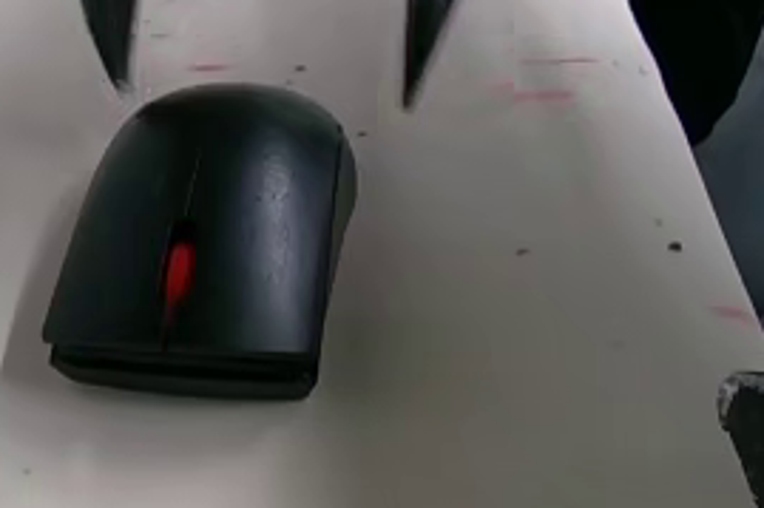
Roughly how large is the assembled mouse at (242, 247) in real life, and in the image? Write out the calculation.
Real size ≈ 6.0 cm
Edge pixels: (79, 213), (337, 268)
Size in the image = √((337 - 79)² + (268 - 213)²) = 264 px
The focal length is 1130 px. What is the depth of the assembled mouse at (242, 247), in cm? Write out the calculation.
Depth = focal length × real size / size in the image = 1130 × 6.0 / 264 = 25.7 cm
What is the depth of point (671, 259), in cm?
26.3
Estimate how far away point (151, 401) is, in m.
0.241
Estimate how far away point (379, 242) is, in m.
0.276
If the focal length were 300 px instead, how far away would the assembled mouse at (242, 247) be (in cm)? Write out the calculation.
Depth = focal length × real size / size in the image = 300 × 6.0 / 264 = 6.8 cm
